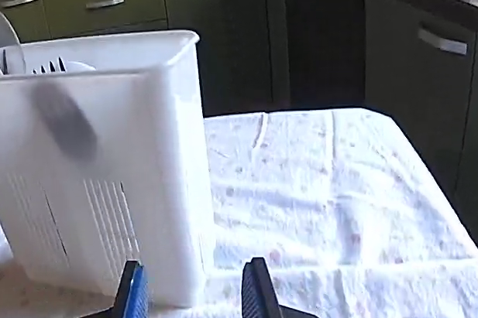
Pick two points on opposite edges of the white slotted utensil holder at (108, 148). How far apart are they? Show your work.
Real size ≈ 16.5 cm
Edge pixels: (70, 38), (92, 292)
Size in pixels = √((92 - 70)² + (292 - 38)²) = 255 px
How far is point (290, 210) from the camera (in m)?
0.367
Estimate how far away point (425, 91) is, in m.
0.805
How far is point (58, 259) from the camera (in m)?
0.302
